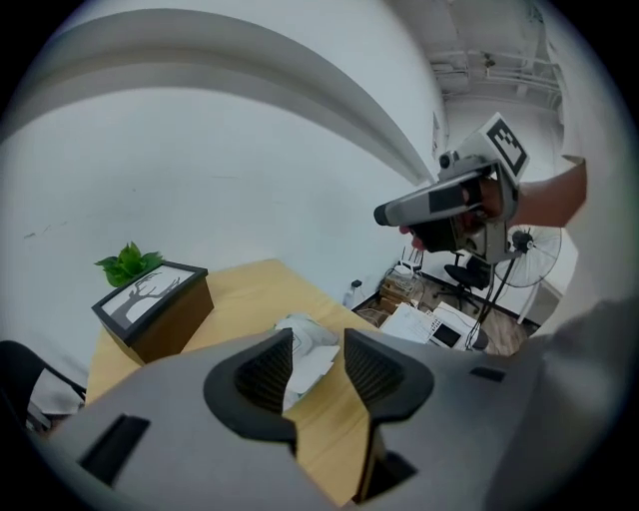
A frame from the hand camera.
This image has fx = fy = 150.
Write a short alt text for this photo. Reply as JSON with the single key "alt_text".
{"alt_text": "Fisheye view past black gripper jaws of a wooden table with a box and a green plant, while a hand at right holds another device."}
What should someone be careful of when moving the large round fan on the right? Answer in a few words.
Keep fingers away from the blades
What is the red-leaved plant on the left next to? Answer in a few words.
Its leaves are green; it's by a box
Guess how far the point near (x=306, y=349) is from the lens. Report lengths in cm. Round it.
22 centimetres
